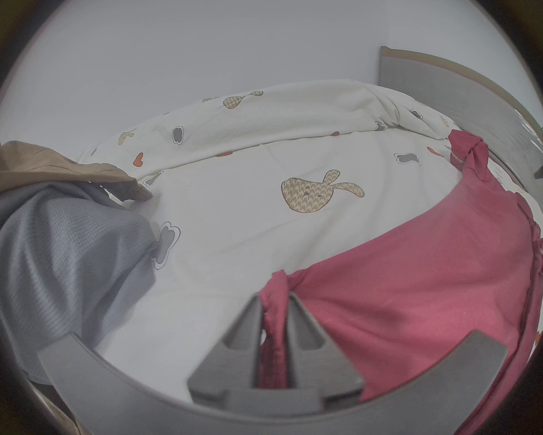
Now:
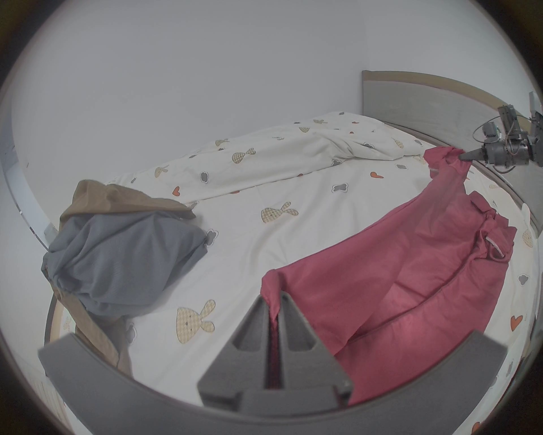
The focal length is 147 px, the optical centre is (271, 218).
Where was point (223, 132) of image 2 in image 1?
[214, 90]
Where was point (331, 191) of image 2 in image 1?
[396, 161]
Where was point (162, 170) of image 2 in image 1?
[127, 135]
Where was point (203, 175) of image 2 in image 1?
[176, 132]
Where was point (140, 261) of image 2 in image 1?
out of view
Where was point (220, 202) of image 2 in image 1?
[198, 169]
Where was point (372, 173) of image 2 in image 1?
[428, 148]
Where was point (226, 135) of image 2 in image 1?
[218, 94]
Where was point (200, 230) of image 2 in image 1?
[145, 226]
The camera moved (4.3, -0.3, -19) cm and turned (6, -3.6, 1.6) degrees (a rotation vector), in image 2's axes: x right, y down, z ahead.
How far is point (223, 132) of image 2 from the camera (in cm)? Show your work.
Same point in image 1: (214, 90)
Lens distortion: too large to triangulate
Depth ≈ 75.9 cm
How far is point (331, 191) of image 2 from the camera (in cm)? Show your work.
Same point in image 1: (396, 161)
Lens distortion: too large to triangulate
Depth ≈ 35.2 cm
